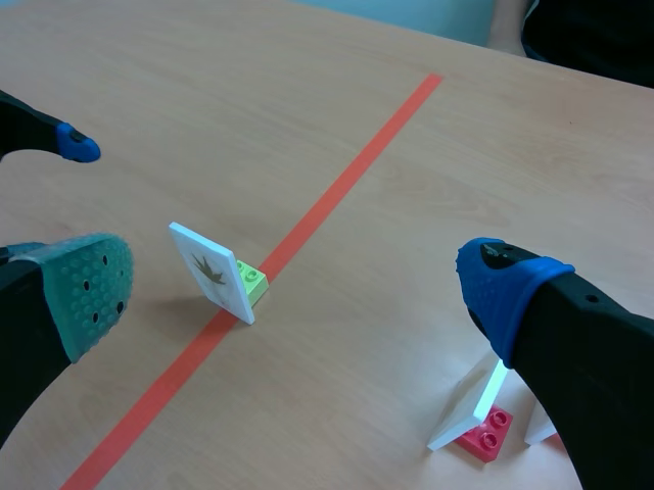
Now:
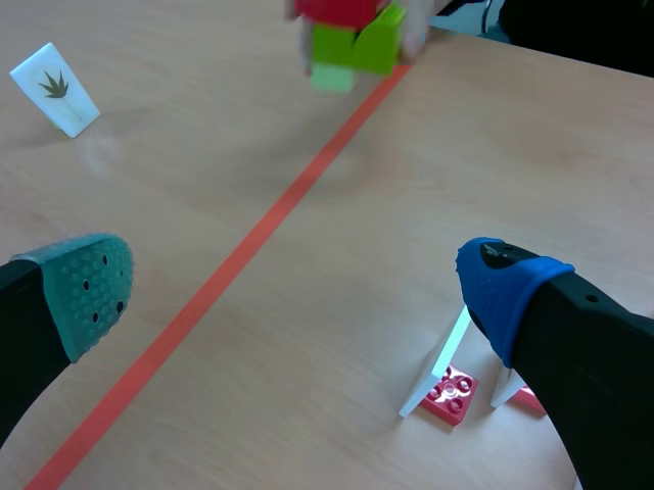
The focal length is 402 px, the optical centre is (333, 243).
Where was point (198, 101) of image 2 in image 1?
[225, 112]
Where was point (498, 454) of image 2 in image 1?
out of view
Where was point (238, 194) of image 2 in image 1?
[264, 209]
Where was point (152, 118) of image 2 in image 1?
[179, 129]
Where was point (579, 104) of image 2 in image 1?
[617, 123]
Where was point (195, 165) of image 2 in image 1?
[221, 178]
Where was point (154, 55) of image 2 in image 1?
[182, 65]
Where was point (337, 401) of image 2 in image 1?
[363, 430]
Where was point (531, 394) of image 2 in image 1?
hidden
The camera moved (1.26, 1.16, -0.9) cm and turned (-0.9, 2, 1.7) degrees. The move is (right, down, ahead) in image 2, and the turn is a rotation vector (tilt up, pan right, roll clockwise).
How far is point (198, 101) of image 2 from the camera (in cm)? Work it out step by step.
Match in image 1: (225, 112)
Lens distortion: small
With the camera's turn undone = (225, 112) rotated by (0.9, -2, -1.7) degrees = (205, 107)
Disparity in x = 205 − 198 = 7 px, too small to triangulate
Depth ≈ 50.4 cm
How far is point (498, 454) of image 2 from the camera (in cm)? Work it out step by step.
Match in image 1: out of view, so can't triangulate
Depth ≈ 27.9 cm
